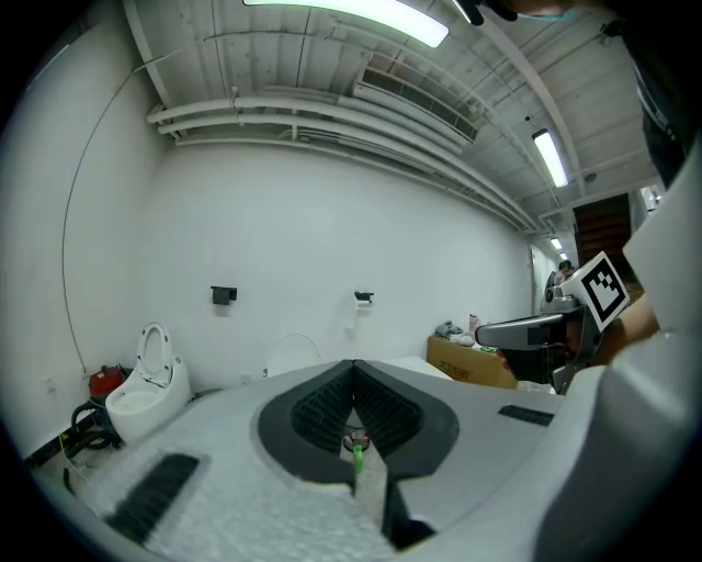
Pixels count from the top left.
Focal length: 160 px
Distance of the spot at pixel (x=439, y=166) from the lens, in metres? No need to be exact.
The spot at pixel (x=439, y=166) appears at a camera distance of 1.5 m.

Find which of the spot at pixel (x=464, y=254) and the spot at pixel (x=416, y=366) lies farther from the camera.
In this photo, of the spot at pixel (x=464, y=254) and the spot at pixel (x=416, y=366), the more distant one is the spot at pixel (x=464, y=254).

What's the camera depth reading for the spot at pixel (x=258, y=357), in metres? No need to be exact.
In camera coordinates, the spot at pixel (x=258, y=357) has a depth of 1.2 m.

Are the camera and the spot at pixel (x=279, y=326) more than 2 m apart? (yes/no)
no

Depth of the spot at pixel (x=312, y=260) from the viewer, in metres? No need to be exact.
The range from the camera to the spot at pixel (x=312, y=260) is 1.4 m.

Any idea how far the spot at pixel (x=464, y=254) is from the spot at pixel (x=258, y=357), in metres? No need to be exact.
The straight-line distance between the spot at pixel (x=464, y=254) and the spot at pixel (x=258, y=357) is 2.6 m.

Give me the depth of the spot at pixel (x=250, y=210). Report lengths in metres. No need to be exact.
The depth at the spot at pixel (x=250, y=210) is 1.2 m.

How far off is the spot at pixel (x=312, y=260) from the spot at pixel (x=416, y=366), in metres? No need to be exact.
Going straight from the spot at pixel (x=416, y=366) to the spot at pixel (x=312, y=260) covers 1.3 m.

